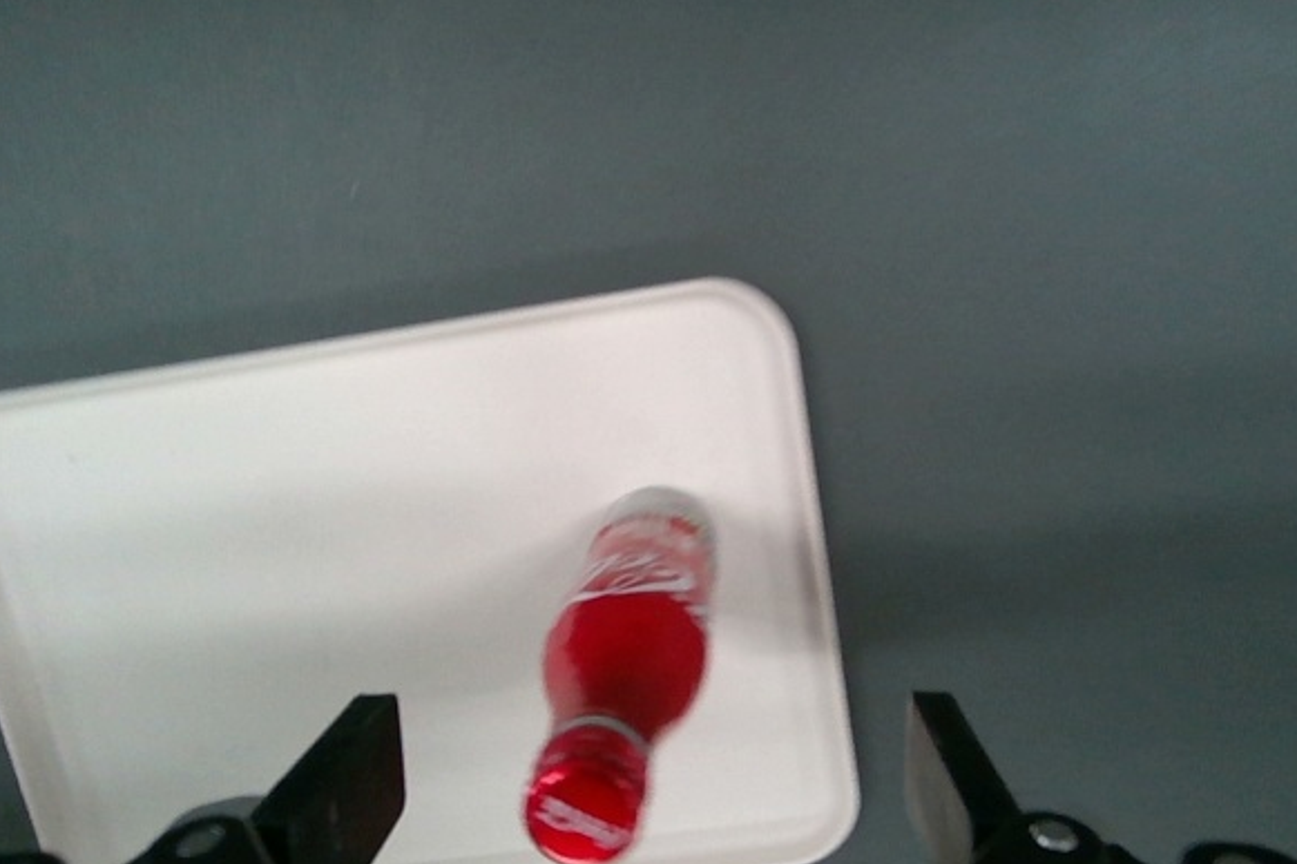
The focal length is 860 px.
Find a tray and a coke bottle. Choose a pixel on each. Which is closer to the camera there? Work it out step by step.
Tray: pixel (311, 525), depth ≈ 37.4 cm
Coke bottle: pixel (628, 661), depth ≈ 24.4 cm
Comparison: 24.4 < 37.4
Closer to the camera: coke bottle
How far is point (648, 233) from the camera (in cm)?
35.0
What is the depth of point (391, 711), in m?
0.137
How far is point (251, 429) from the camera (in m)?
0.367
